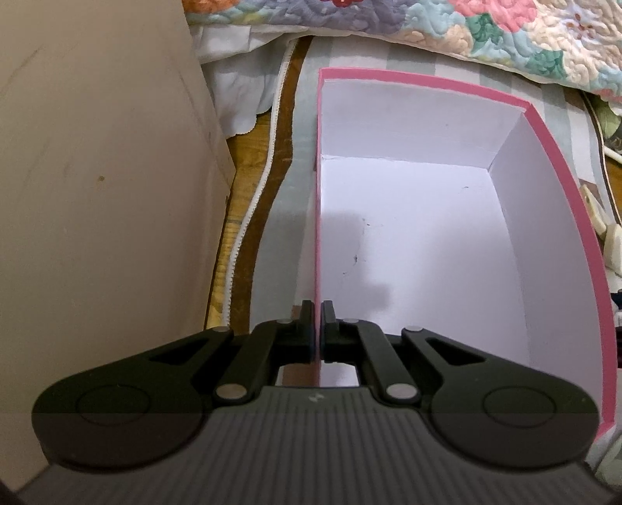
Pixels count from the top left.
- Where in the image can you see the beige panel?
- (97, 194)
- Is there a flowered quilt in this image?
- yes
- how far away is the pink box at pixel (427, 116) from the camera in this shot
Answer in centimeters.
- approx. 23.1 centimetres
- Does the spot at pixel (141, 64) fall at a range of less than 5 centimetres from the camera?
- no
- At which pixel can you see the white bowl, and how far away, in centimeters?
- not in view
